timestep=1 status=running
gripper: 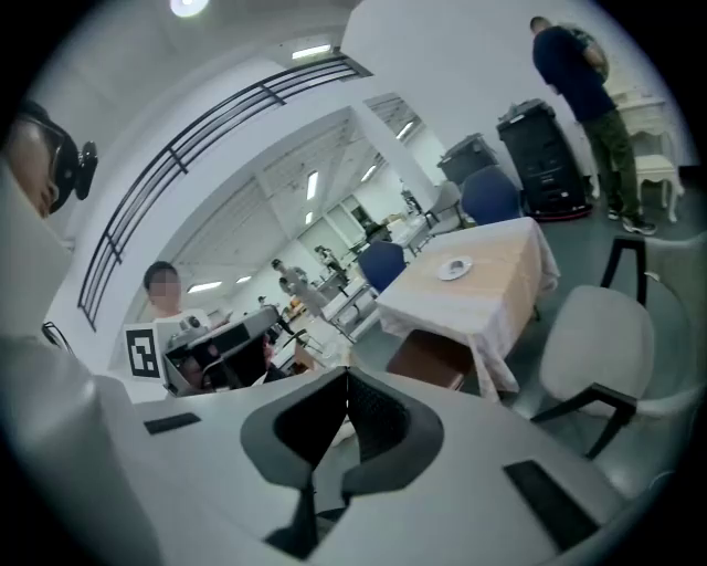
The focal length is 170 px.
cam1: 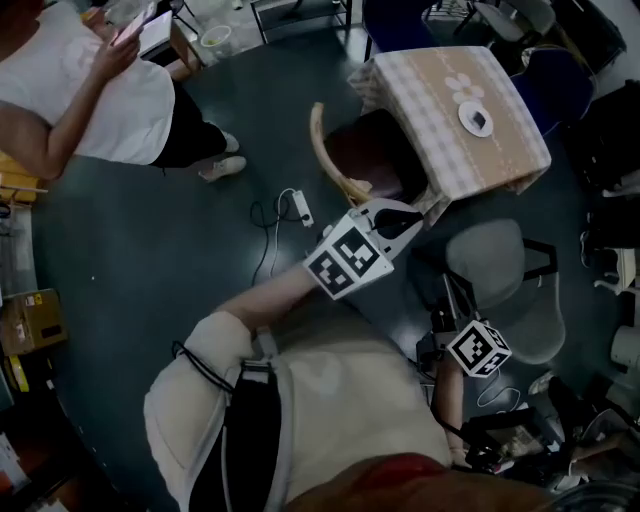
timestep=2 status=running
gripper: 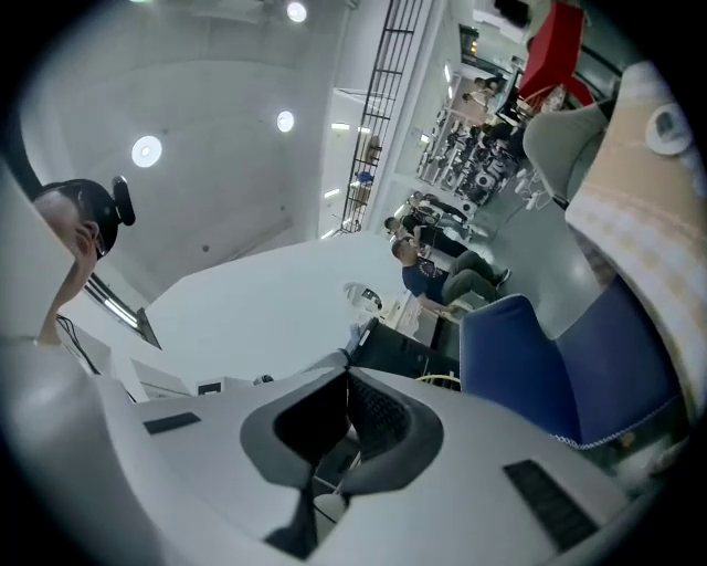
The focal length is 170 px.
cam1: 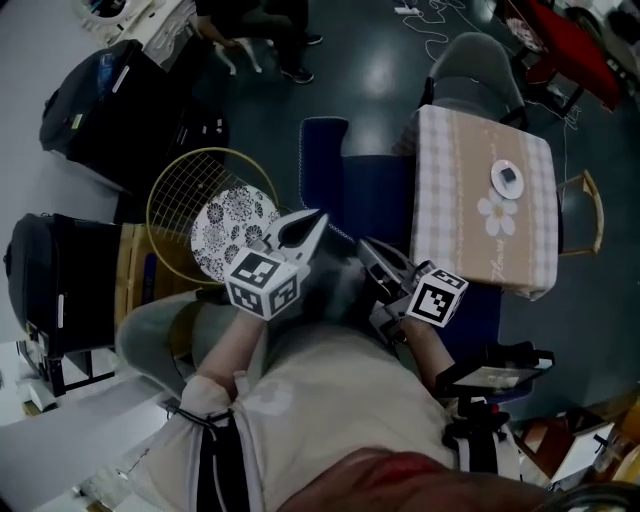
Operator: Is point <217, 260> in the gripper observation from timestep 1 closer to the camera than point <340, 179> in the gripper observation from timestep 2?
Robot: Yes
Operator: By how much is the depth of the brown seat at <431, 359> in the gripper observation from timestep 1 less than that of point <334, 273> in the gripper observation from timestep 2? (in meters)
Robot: 1.89 m
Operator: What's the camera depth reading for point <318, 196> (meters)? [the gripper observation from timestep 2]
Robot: About 5.83 m
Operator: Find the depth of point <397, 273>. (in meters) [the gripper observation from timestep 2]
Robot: About 2.78 m
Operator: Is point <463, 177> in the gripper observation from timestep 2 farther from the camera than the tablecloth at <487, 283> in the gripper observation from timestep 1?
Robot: Yes
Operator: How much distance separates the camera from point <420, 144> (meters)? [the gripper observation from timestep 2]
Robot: About 3.77 m
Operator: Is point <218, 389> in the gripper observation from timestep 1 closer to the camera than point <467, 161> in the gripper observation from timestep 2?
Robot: Yes
